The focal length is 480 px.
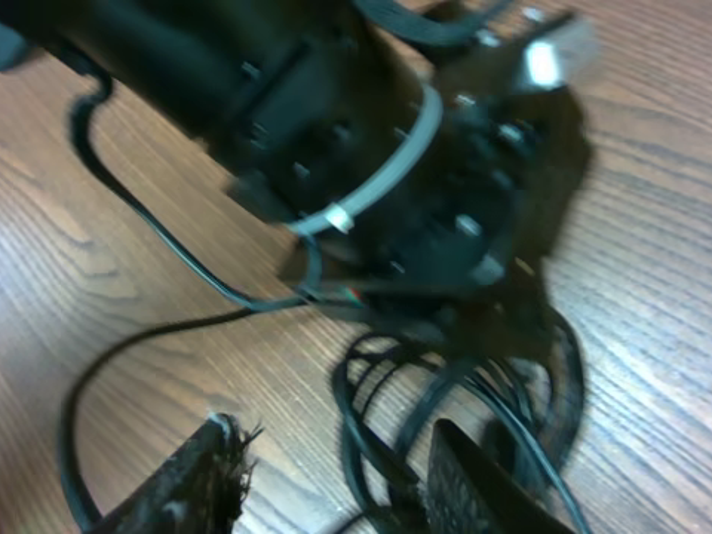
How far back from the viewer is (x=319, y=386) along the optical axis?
282 millimetres

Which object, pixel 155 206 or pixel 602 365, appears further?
pixel 155 206

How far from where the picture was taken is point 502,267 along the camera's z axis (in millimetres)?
111

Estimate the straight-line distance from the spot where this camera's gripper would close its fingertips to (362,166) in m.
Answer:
0.065

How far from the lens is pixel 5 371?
35.7 cm

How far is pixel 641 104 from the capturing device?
0.268m

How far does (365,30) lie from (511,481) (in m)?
0.103

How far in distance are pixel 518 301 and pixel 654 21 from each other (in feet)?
0.719

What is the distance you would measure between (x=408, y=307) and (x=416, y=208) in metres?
0.034

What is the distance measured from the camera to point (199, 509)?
6.4 cm

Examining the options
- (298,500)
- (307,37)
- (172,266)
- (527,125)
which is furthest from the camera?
(172,266)

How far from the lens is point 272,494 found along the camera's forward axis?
27.5 cm

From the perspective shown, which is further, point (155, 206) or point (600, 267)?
point (155, 206)

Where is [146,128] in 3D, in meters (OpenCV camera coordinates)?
(-0.167, -0.110, 0.375)

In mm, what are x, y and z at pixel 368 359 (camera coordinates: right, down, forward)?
(7, 52, 271)

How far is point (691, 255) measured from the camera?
24.3 centimetres

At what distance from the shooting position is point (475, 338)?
0.474 ft

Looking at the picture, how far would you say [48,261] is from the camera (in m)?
0.371

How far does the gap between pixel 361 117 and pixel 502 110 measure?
0.046 metres

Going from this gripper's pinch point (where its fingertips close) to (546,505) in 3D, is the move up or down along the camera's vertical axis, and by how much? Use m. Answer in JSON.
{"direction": "down", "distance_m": 0.080}

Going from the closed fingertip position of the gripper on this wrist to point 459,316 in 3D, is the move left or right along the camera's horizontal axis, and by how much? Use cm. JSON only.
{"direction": "right", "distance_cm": 3.2}

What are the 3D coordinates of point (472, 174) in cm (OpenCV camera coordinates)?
(3.2, -2.5, 13.2)

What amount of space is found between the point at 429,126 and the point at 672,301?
0.187 m

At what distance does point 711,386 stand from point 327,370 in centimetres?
19.1

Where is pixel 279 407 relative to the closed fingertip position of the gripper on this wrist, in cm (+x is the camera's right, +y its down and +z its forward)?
(-4.3, 4.9, 19.2)

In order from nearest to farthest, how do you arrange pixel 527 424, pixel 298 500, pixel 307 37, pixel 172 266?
pixel 307 37 → pixel 527 424 → pixel 298 500 → pixel 172 266

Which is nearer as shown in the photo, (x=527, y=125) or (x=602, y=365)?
(x=527, y=125)
